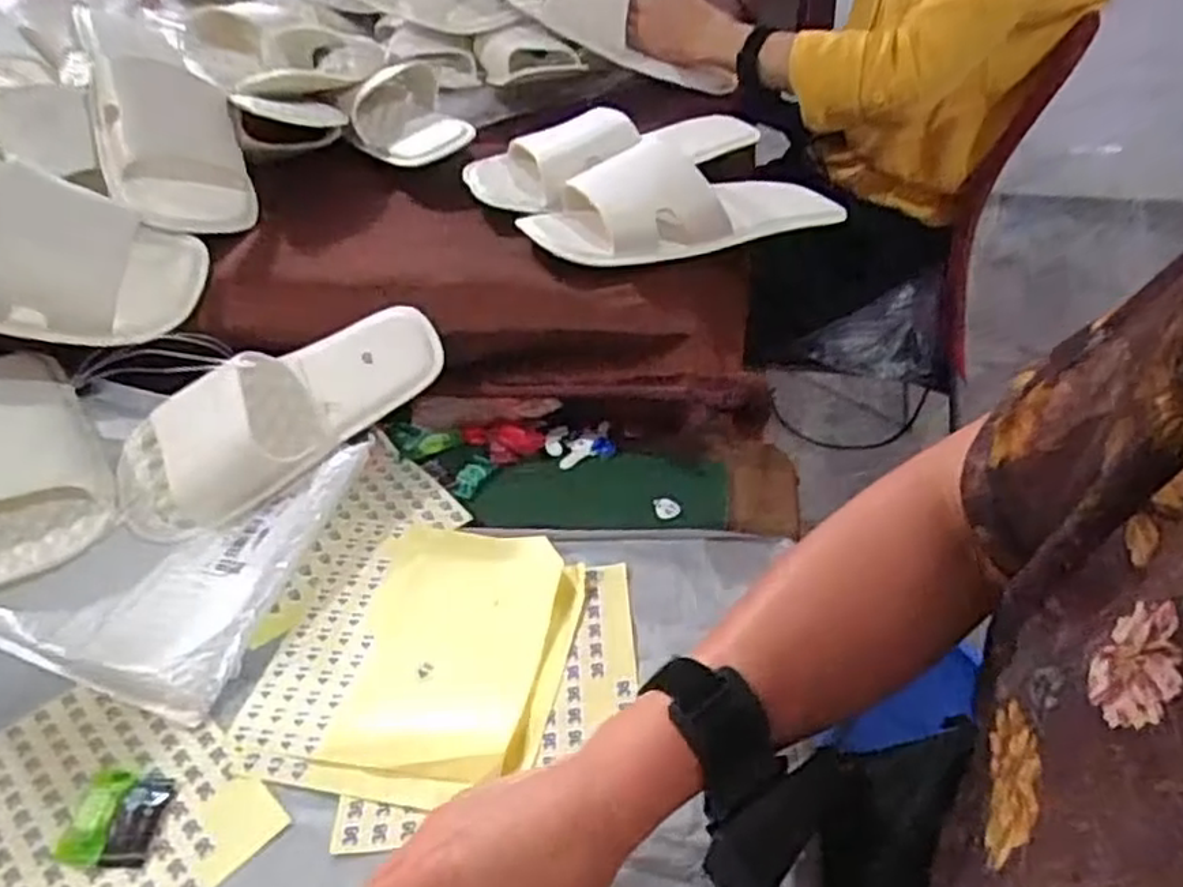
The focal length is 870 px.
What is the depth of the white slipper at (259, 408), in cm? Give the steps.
Edges: (122, 516), (431, 321)
Actual span across the view ≈ 25.5 cm
Span in pixels = √((431 − 122)² + (516 − 321)²) = 365 px
Distance = focal length × actual span ÷ span in pixels = 870 × 25.5 ÷ 365 = 60.8 cm
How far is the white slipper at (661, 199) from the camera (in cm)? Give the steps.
Edges: (540, 247), (818, 193)
Actual span across the view ≈ 23.2 cm
Span in pixels = √((818 − 540)² + (247 − 193)²) = 283 px
Distance = focal length × actual span ÷ span in pixels = 870 × 23.2 ÷ 283 = 71.3 cm
